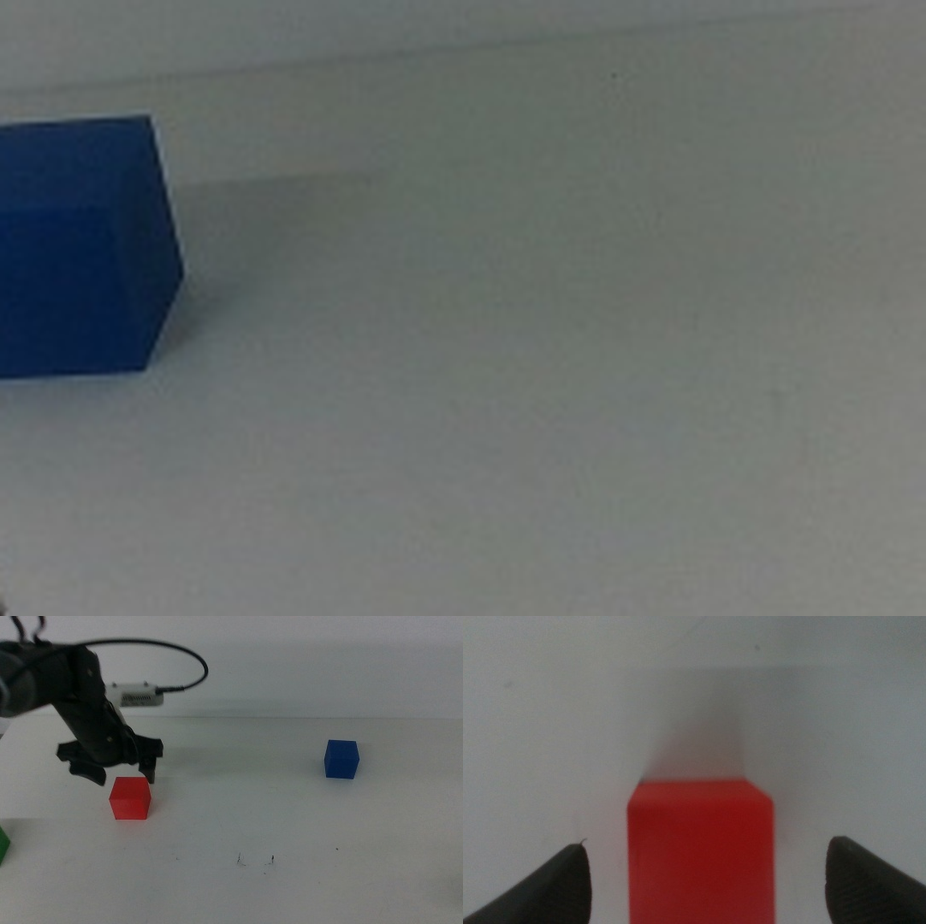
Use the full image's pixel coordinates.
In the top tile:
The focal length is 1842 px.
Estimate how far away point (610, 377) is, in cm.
46.7
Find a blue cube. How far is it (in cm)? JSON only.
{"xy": [47, 250], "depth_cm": 46.7}
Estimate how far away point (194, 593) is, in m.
0.405
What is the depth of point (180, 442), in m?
0.457
